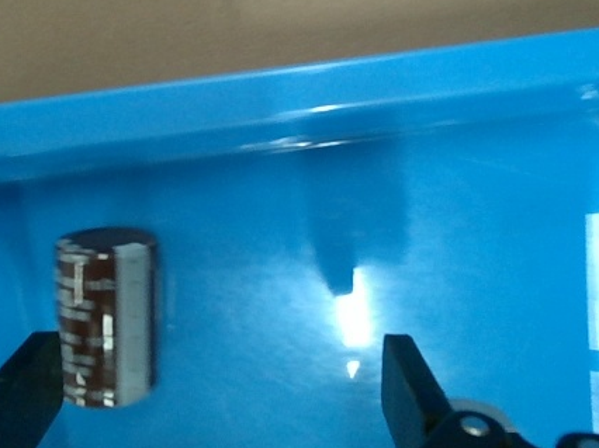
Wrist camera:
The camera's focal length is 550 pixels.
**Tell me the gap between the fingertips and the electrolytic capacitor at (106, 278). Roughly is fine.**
4 centimeters.

